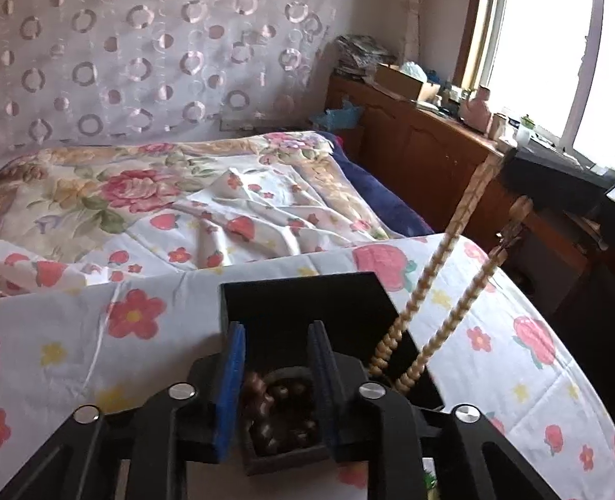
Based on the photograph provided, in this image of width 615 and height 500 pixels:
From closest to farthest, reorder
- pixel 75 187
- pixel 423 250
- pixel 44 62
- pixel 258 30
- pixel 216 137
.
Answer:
pixel 423 250 → pixel 75 187 → pixel 44 62 → pixel 258 30 → pixel 216 137

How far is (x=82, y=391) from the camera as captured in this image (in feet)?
0.58

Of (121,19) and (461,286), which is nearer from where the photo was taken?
(461,286)

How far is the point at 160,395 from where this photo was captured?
0.231 ft

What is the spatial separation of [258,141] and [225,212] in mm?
554

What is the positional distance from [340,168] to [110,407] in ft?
3.66

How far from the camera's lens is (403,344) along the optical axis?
219 mm

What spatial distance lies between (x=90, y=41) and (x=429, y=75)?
200.2cm

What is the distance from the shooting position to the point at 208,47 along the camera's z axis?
1.52 meters

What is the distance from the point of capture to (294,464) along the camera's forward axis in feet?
0.54

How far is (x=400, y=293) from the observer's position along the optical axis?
0.34 meters

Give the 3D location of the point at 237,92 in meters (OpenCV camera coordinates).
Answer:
(-0.421, -0.993, 1.789)

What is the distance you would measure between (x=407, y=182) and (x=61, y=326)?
1698 mm

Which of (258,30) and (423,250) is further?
(258,30)

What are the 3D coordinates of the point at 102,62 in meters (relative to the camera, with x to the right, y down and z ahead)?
(-1.104, -1.053, 1.256)

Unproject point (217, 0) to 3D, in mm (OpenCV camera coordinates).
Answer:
(-471, -1427, 1342)

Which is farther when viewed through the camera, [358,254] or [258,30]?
[258,30]

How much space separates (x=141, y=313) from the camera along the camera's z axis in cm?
24.9

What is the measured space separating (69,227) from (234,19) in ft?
5.04

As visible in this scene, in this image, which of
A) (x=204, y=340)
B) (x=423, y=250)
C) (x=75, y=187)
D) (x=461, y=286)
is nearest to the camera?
(x=204, y=340)

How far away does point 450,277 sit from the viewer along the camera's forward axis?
37.3cm

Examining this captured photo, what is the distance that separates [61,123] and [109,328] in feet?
6.06

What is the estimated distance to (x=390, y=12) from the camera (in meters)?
1.73
